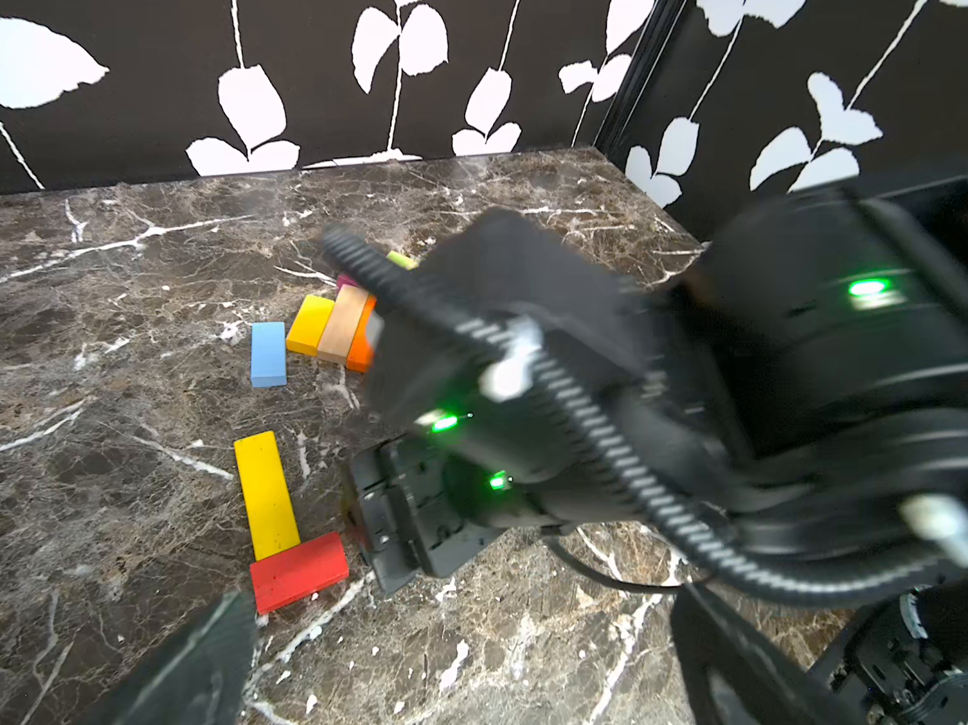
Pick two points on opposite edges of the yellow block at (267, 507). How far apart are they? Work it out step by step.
True size ≈ 8.7 cm
Endpoints: (250, 437), (278, 551)
Apparent size = √((278 − 250)² + (551 − 437)²) = 117 px
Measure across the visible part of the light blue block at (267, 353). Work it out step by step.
True size ≈ 6.2 cm
Endpoints: (267, 322), (268, 387)
Apparent size = √((268 − 267)² + (387 − 322)²) = 65 px
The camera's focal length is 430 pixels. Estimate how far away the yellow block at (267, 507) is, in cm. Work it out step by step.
Distance = focal length × true size / apparent size = 430 × 8.7 / 117 = 32.0 cm
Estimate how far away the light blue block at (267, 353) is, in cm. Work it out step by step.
Distance = focal length × true size / apparent size = 430 × 6.2 / 65 = 41.0 cm
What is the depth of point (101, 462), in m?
0.32
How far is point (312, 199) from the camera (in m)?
0.56
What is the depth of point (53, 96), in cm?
44.9
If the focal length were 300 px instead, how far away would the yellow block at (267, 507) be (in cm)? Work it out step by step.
Distance = focal length × true size / apparent size = 300 × 8.7 / 117 = 22.3 cm
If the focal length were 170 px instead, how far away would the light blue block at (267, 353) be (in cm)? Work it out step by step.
Distance = focal length × true size / apparent size = 170 × 6.2 / 65 = 16.2 cm
